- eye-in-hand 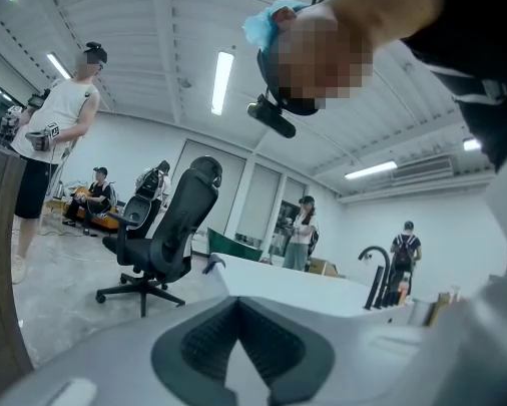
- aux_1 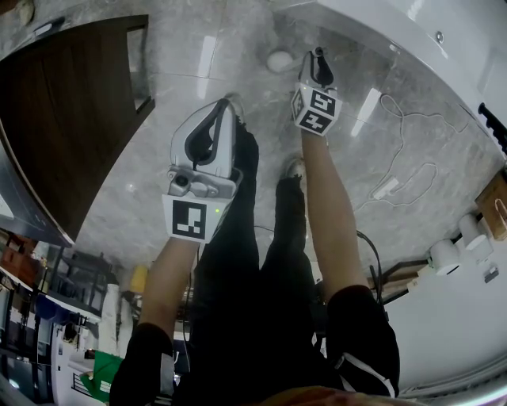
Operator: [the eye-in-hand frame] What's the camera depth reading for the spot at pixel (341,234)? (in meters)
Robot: 4.15 meters
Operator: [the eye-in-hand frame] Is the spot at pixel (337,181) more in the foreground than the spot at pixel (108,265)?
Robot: no
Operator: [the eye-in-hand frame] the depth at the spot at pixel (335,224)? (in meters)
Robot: 4.20 meters
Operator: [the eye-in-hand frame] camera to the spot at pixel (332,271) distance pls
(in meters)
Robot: 2.61 meters
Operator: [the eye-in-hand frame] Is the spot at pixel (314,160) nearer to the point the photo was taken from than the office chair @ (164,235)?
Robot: no
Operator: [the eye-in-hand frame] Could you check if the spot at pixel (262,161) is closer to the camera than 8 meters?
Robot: yes
